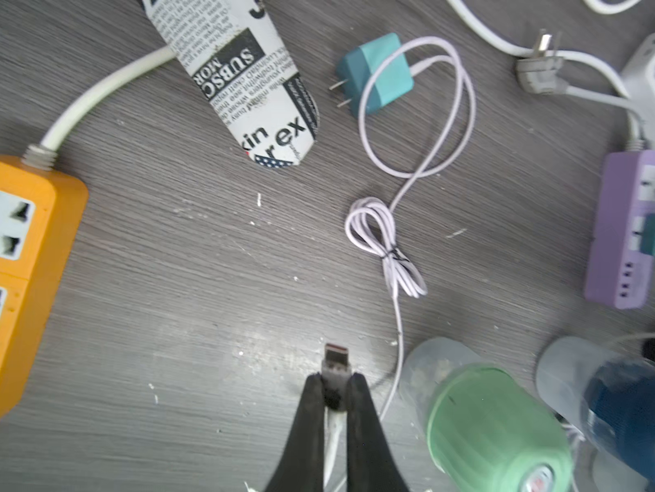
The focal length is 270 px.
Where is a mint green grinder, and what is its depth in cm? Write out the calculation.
Location: (496, 439)
Opposite edges: (443, 471), (520, 387)
Apparent size = √((520 − 443)² + (471 − 387)²) = 114 px
Physical size ≈ 7.7 cm
Depth = focal length × physical size / apparent size = 270 × 7.7 / 114 = 18.2 cm
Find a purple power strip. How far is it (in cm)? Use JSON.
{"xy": [635, 171], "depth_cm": 27.6}
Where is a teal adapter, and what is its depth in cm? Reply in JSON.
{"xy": [357, 65], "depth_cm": 18.7}
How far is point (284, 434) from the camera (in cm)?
24.4
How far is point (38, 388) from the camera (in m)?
0.190
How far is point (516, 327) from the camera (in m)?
0.301
